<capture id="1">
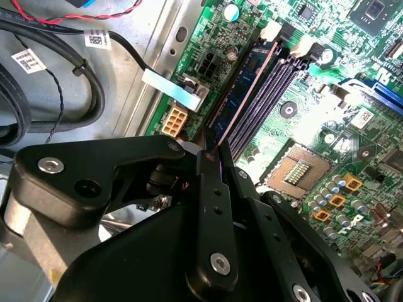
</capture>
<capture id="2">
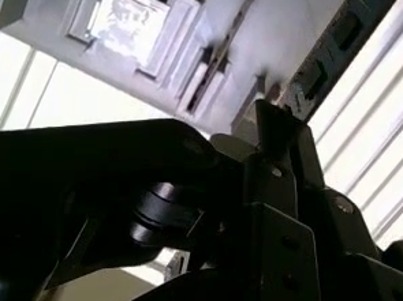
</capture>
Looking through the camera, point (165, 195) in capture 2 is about 10.4 cm away.
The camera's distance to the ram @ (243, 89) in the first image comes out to 13.9 cm.
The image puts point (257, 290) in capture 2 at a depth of 7.5 cm.
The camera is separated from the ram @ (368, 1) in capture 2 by 13.9 cm.
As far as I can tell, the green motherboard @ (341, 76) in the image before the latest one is 16.1 cm from the camera.
